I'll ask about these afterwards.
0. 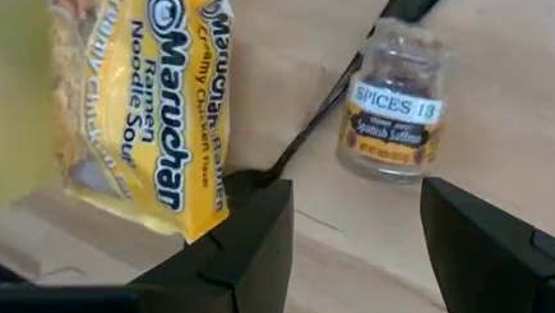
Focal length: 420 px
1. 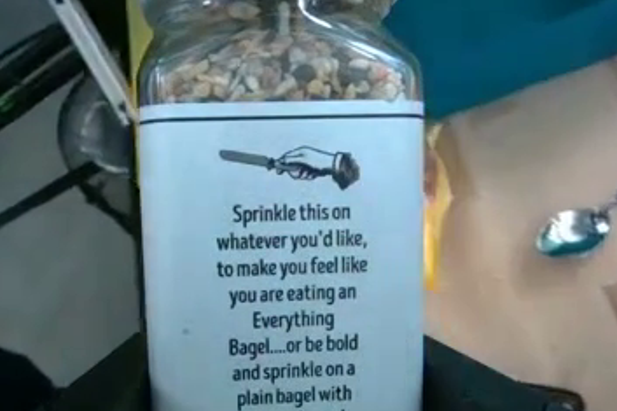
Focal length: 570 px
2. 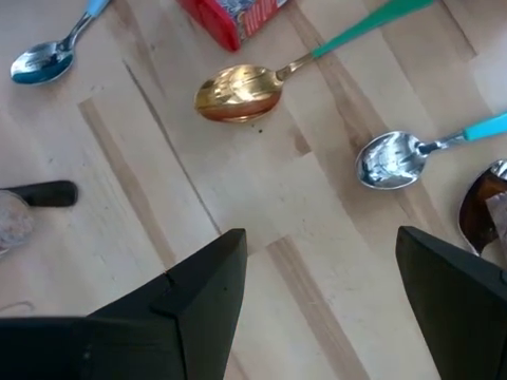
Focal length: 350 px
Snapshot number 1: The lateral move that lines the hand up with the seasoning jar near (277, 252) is 0.2 in left.
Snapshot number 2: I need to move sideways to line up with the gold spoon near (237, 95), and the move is 1.9 in left.
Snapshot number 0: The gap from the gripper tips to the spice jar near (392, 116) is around 2.0 in.
